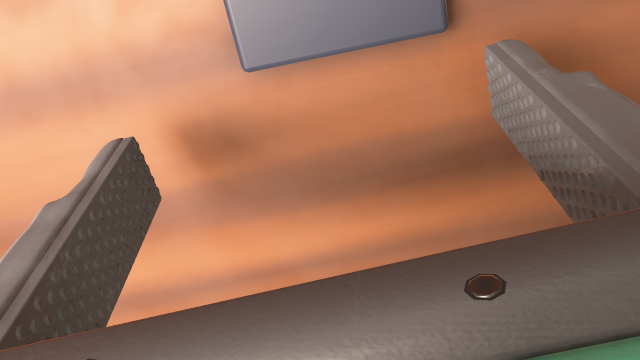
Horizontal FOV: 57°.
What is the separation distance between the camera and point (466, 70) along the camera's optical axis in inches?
8.20

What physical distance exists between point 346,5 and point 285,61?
0.088 feet

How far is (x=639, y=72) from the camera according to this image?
0.21 meters

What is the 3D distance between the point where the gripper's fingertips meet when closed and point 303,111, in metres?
0.03

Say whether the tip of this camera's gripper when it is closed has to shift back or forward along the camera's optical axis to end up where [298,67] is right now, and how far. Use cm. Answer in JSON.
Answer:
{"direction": "forward", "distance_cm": 2.1}

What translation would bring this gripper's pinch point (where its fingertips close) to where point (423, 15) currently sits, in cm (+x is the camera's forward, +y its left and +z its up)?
(0.4, -3.5, 3.6)

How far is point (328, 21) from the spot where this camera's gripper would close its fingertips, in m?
0.04

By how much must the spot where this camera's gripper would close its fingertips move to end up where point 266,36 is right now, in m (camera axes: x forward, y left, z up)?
(0.006, 0.015, 0.030)

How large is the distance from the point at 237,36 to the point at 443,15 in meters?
0.07

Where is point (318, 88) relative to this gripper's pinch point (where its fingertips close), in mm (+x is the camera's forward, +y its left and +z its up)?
(25, -1, 16)

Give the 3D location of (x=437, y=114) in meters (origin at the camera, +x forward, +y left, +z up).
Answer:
(0.216, -0.043, 0.024)

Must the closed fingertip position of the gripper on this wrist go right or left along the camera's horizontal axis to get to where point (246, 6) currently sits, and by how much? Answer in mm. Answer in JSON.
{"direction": "left", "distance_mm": 21}

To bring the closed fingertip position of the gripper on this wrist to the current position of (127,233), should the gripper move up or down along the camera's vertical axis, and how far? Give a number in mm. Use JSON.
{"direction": "down", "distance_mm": 32}

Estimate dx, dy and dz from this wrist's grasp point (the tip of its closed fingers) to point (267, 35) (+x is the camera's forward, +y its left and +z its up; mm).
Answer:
(5, 15, 30)

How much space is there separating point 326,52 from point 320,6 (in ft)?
0.05

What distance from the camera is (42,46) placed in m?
0.20

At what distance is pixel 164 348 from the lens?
0.07 metres

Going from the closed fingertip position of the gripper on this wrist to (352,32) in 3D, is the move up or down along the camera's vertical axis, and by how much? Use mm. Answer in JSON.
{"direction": "up", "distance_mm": 31}

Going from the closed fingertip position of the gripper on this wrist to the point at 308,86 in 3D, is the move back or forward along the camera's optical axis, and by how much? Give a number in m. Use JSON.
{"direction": "forward", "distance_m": 0.025}

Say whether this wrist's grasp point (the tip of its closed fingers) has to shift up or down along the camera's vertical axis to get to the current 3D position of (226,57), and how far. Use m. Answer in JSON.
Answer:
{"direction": "up", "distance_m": 0.026}
